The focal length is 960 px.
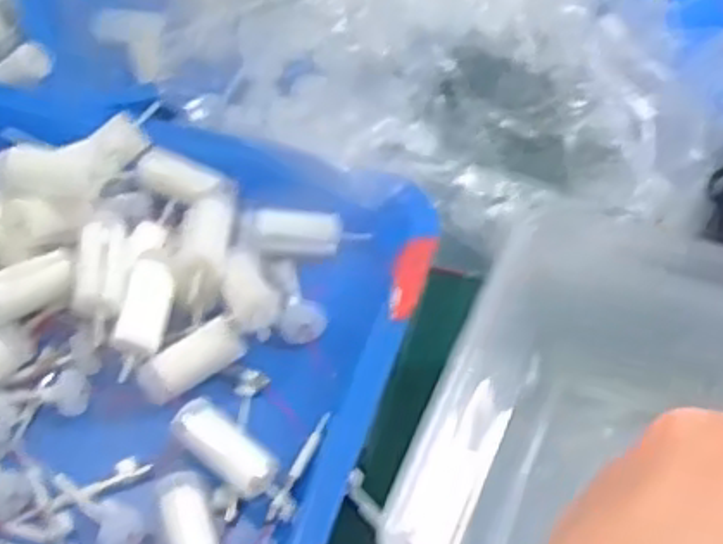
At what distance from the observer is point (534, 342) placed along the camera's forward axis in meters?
0.427

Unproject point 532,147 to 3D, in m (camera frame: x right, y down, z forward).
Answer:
(0.095, -0.067, 0.556)

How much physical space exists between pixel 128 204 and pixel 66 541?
175mm

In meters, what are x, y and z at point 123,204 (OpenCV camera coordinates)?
(-0.120, -0.033, 0.487)

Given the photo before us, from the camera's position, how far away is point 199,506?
39.1 centimetres

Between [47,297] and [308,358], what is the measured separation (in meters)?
0.123

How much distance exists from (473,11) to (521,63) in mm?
40

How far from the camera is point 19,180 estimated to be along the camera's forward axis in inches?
17.66

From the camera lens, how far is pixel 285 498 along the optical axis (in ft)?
1.313

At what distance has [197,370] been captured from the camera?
435 mm

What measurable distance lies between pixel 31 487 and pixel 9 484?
0.010 metres

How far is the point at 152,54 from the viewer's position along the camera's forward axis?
0.569m

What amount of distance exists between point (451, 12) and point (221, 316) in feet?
0.777

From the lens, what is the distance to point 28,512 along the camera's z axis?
401 millimetres

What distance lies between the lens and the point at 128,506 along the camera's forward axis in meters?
0.398

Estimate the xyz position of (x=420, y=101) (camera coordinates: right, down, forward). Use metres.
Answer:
(0.031, -0.091, 0.540)

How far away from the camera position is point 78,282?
0.432 meters
